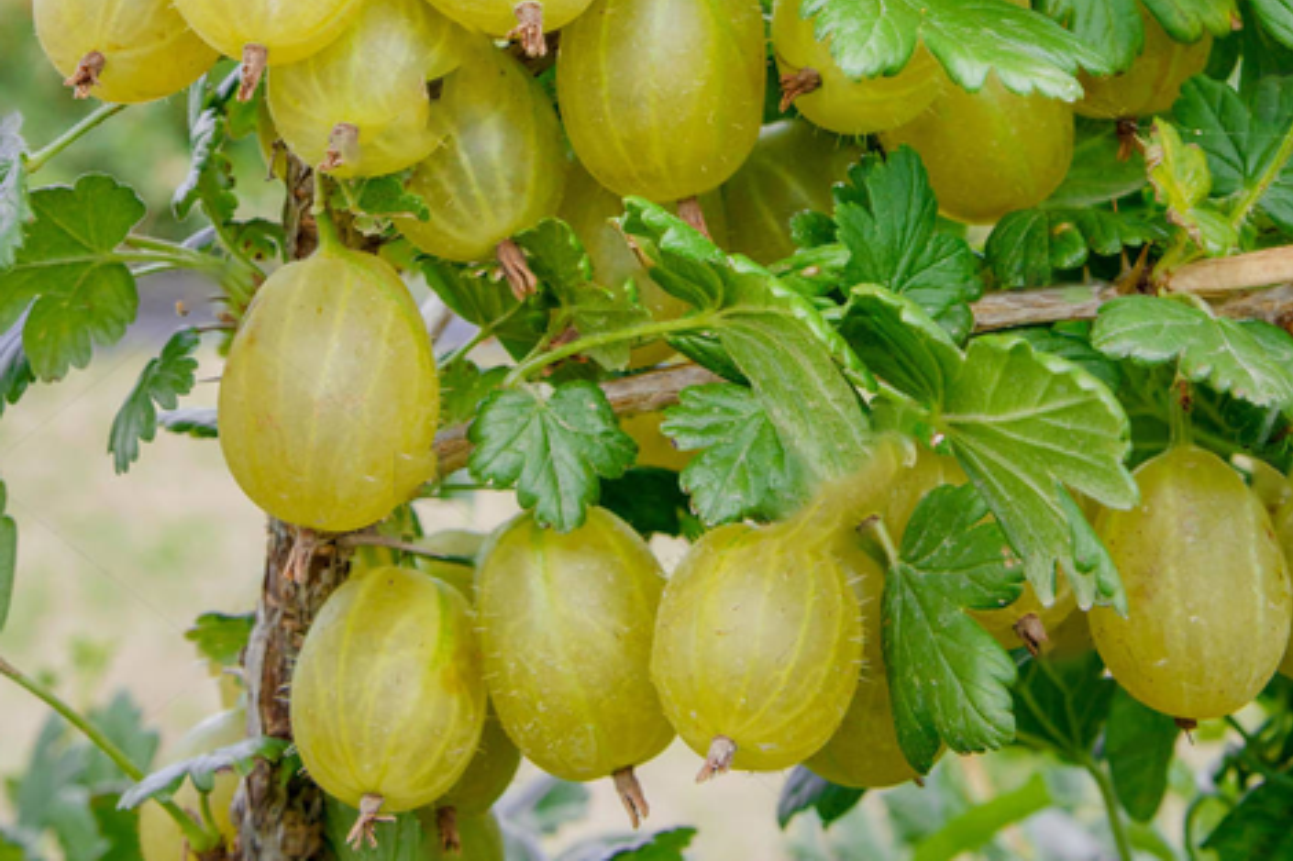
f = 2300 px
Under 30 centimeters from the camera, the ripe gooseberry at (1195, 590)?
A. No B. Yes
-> B.
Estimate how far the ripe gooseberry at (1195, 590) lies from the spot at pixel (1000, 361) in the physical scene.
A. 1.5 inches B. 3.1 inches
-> A.
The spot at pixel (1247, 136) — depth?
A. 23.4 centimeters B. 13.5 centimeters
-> A.
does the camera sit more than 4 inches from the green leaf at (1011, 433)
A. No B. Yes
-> B.
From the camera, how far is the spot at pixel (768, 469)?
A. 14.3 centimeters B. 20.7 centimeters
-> B.
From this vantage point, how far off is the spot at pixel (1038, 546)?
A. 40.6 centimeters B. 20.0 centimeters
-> B.
